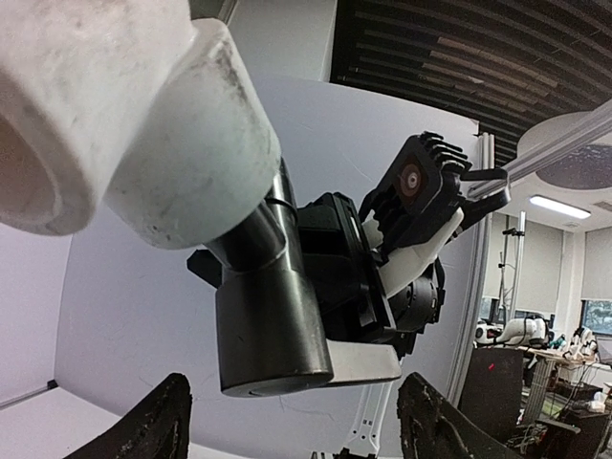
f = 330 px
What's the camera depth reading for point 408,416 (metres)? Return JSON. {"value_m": 0.08}
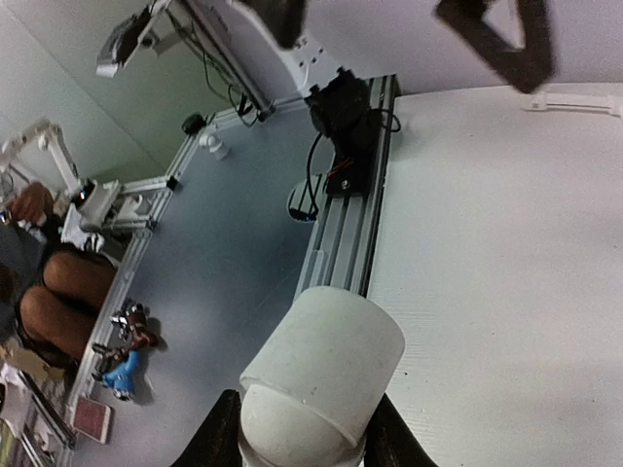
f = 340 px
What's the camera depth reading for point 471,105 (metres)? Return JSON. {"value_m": 0.51}
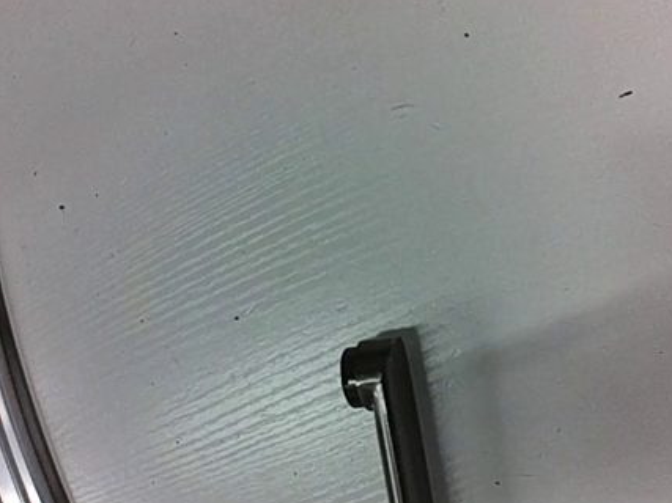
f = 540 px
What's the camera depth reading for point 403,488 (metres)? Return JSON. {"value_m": 0.19}
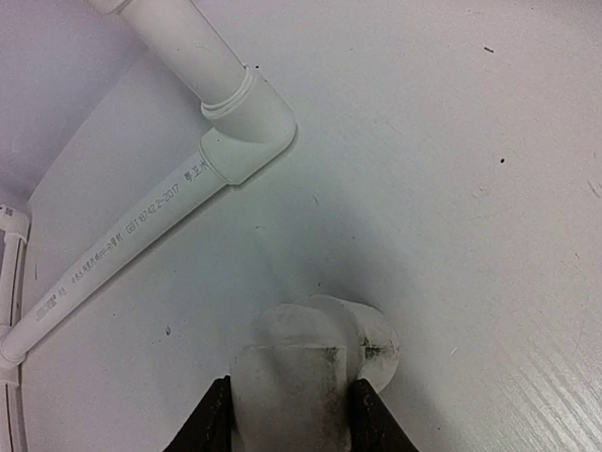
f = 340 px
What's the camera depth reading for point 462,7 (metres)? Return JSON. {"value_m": 0.17}
